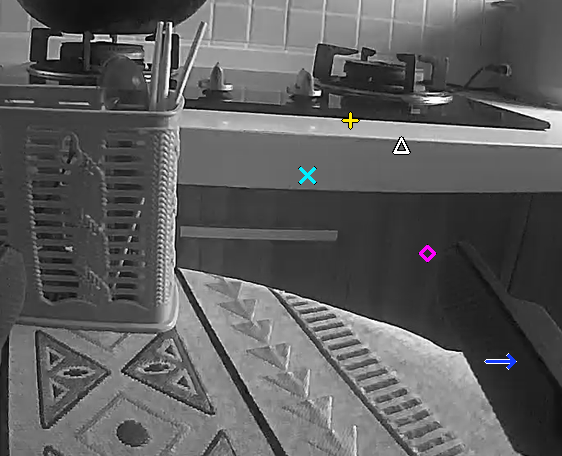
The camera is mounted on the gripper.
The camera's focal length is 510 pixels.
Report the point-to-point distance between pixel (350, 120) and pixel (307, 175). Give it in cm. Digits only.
10.7

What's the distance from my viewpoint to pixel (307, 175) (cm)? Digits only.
43.3

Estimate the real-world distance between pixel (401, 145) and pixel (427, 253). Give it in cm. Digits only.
12.6

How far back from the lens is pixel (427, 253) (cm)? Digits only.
50.1

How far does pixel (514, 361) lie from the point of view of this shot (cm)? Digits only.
8.4

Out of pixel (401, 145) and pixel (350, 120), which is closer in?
pixel (401, 145)

